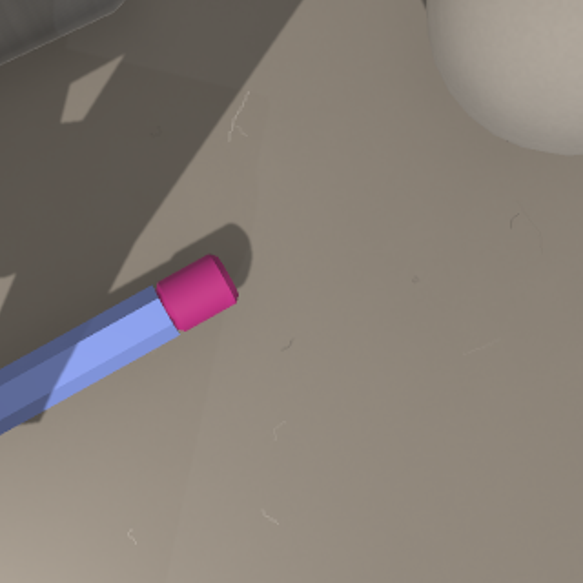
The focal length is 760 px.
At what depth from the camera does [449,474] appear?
13.0 cm

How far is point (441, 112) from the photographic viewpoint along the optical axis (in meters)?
0.128

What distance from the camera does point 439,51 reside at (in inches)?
4.23

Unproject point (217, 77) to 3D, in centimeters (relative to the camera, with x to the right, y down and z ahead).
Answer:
(-1.2, -3.4, 12.3)

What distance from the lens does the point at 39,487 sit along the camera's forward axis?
0.120 m

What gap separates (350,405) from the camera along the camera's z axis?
127 mm

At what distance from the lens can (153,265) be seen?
12.2cm

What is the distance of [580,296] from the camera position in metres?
0.132

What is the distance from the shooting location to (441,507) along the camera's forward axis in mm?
129

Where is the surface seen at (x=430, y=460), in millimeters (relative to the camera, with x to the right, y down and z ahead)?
(23, 28, 129)

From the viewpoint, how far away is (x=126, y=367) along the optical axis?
0.122 meters
